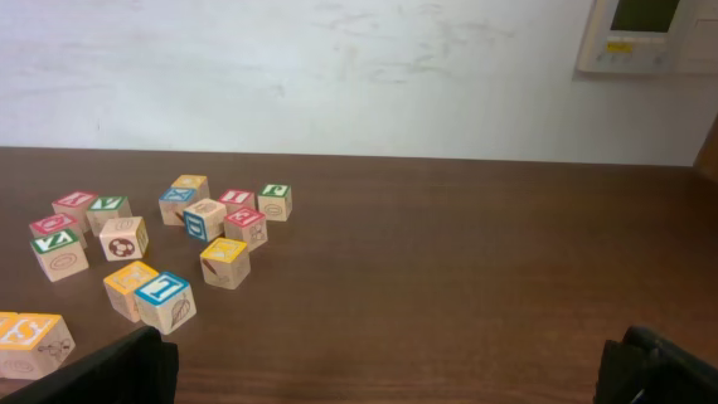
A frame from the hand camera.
How far does the camera sit from pixel (174, 161)? No need to be exact. Write numbers in words.
fifty-nine centimetres
Is pixel (53, 347) or is the panel seen at (659, 24) the farther one from the camera?
the panel seen at (659, 24)
I need to know: is the wall seen at (344, 64) over 31 centimetres from the camera?
yes
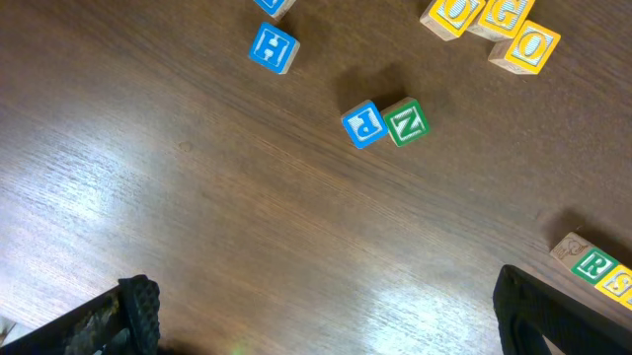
How far does the camera sit from the table seen at (197, 217)? No need to be exact. Write numbers in words.
thirty-four centimetres
Is pixel (281, 35) or is pixel (240, 119) the farther one from the camera?
pixel (240, 119)
I need to know: is pixel (576, 230) over 70 centimetres from the camera?
no
